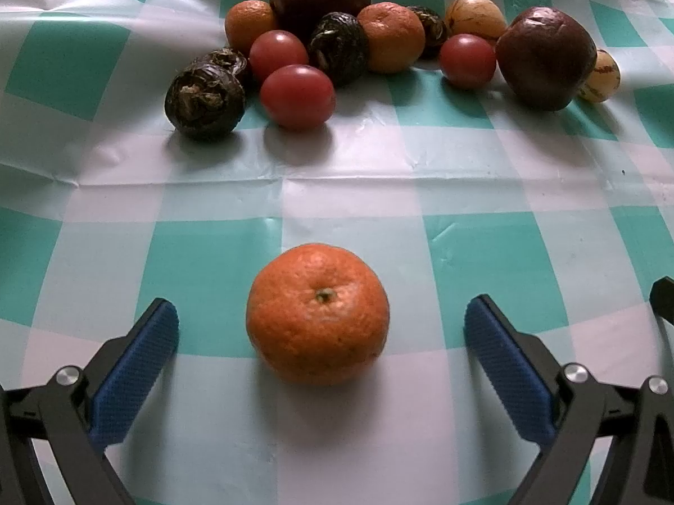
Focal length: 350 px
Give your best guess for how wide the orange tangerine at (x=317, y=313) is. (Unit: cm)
Roughly 3.8 centimetres.
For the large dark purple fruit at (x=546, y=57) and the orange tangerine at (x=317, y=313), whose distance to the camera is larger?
The large dark purple fruit is the more distant one.
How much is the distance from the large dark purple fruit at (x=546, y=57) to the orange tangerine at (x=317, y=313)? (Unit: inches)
Somewhere around 7.1 inches.
